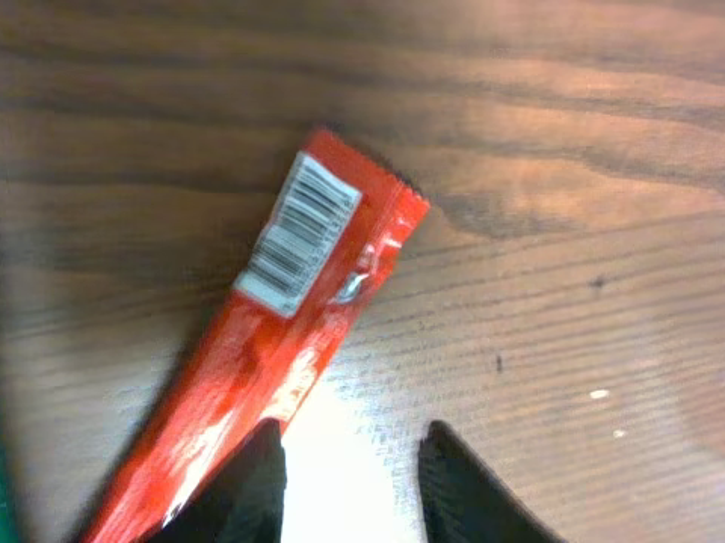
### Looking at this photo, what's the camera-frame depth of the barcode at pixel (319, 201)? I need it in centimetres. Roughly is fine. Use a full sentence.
In camera coordinates, the barcode at pixel (319, 201) has a depth of 11 centimetres.

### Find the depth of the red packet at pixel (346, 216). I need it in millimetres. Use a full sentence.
The estimated depth of the red packet at pixel (346, 216) from the camera is 109 millimetres.

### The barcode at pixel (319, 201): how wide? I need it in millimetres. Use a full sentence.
The barcode at pixel (319, 201) measures 15 millimetres across.

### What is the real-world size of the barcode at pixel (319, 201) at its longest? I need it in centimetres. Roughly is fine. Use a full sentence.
Along its longest axis, the barcode at pixel (319, 201) measures 3 centimetres.

